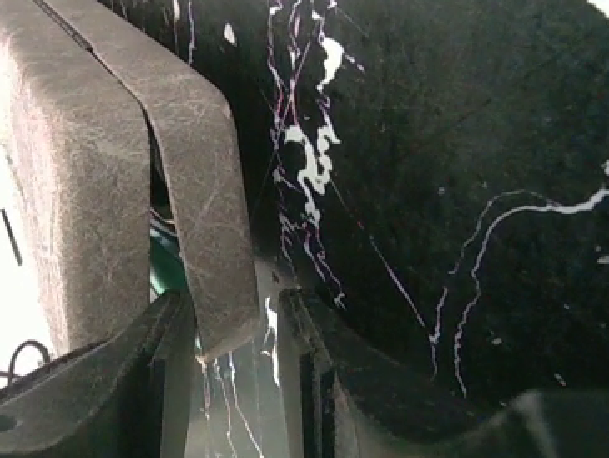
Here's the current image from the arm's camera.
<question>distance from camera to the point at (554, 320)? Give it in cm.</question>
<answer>Maybe 9.1 cm.</answer>
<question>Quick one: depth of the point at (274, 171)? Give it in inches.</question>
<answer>5.7 in from the camera.</answer>
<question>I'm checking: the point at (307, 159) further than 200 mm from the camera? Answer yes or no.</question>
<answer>No.</answer>
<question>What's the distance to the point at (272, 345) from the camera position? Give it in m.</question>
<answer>Its depth is about 0.182 m.</answer>
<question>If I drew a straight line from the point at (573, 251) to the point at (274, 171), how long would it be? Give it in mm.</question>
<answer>They're about 74 mm apart.</answer>
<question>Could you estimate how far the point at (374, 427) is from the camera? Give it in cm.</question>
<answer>The point at (374, 427) sits about 7.3 cm away.</answer>
